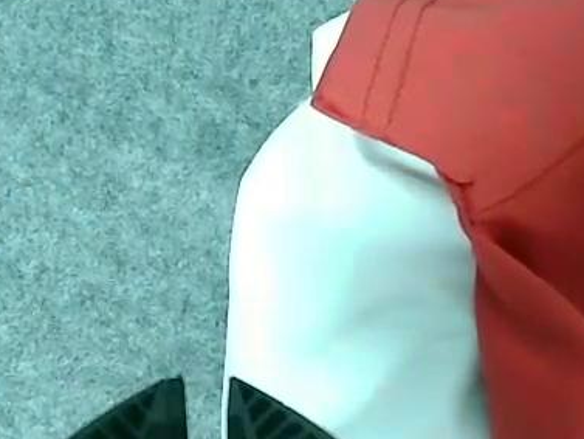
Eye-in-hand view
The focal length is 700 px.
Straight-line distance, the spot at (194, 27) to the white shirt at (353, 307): 110 millimeters.
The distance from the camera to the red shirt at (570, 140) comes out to 151 millimeters.
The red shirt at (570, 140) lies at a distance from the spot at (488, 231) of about 24 millimeters.
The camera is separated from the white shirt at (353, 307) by 169 millimeters.
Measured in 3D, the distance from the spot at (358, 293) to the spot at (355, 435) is 33 millimeters.
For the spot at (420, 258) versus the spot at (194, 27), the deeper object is the spot at (194, 27).
